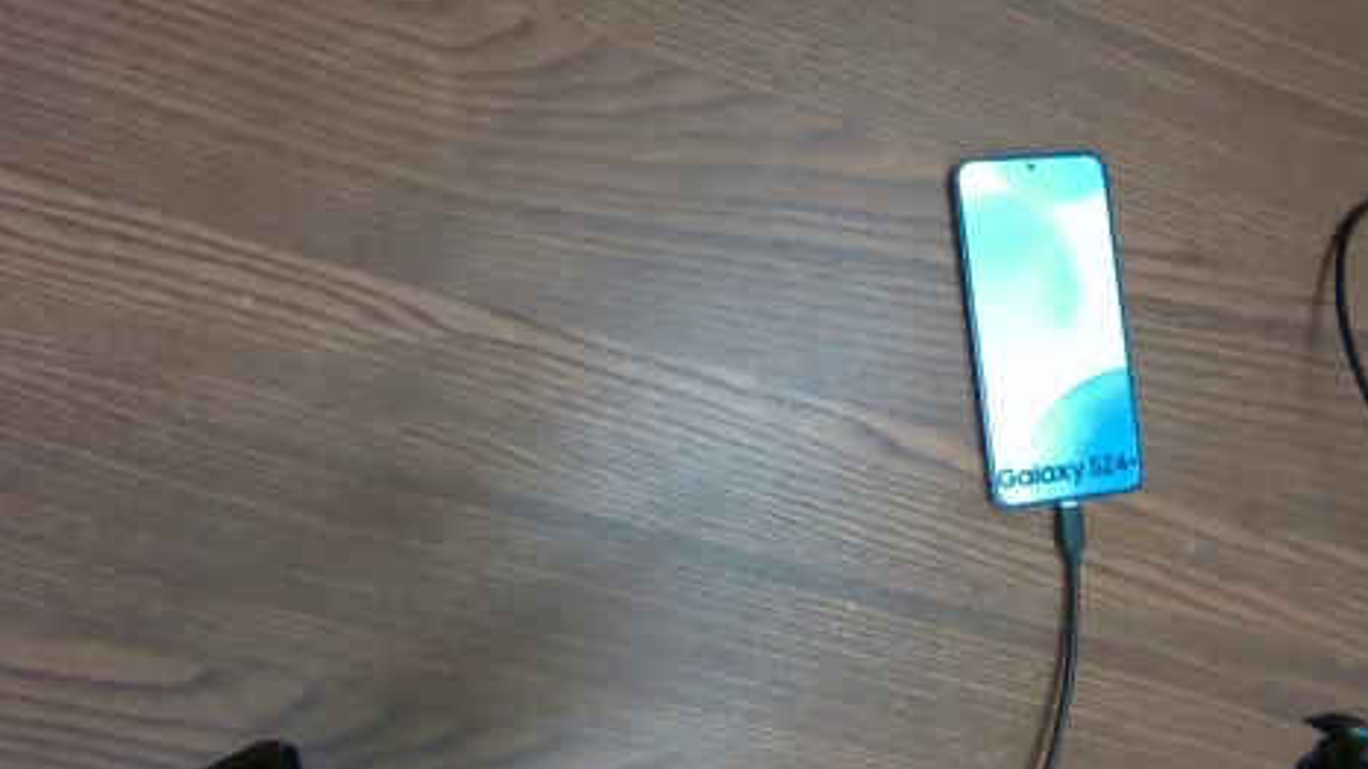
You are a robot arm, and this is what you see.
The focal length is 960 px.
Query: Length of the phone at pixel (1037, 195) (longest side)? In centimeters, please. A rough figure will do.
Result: ~16 cm
